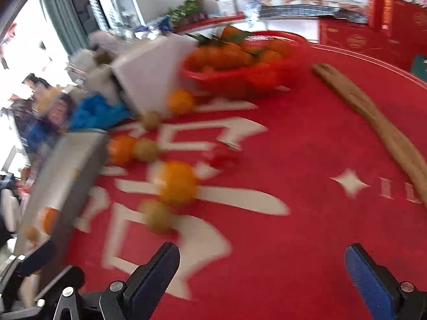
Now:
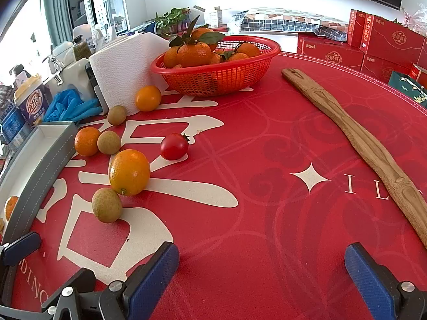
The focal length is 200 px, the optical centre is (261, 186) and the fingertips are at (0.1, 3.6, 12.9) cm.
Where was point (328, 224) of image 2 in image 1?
[366, 228]
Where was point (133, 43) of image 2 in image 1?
[157, 47]
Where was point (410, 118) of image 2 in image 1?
out of view
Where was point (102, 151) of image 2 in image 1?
[140, 158]
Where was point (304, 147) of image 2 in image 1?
[342, 150]
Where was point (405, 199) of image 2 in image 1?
out of view
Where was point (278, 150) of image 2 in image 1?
[318, 154]
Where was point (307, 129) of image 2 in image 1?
[344, 131]
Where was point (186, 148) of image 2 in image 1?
[231, 156]
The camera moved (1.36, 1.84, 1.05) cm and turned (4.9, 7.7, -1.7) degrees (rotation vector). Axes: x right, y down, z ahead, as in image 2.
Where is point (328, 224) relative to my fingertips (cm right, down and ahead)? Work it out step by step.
Match in image 1: (366, 228)
Lens distortion: too large to triangulate
Depth ≈ 12.3 cm
Right of the camera ≈ 4.4 cm
Down from the camera ≈ 2.5 cm
Offset = (right, down, depth) − fingertips = (4.4, 2.5, 12.3) − (0.1, 3.6, 12.9) = (4.3, -1.1, -0.6) cm
Between the fingers? maybe
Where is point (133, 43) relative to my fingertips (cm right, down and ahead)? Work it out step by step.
Match in image 1: (157, 47)
Lens distortion: too large to triangulate
Depth ≈ 15.1 cm
Right of the camera ≈ -14.8 cm
Down from the camera ≈ -16.6 cm
Offset = (right, down, depth) − fingertips = (-14.8, -16.6, 15.1) − (0.1, 3.6, 12.9) = (-14.9, -20.2, 2.2) cm
Between the fingers? no
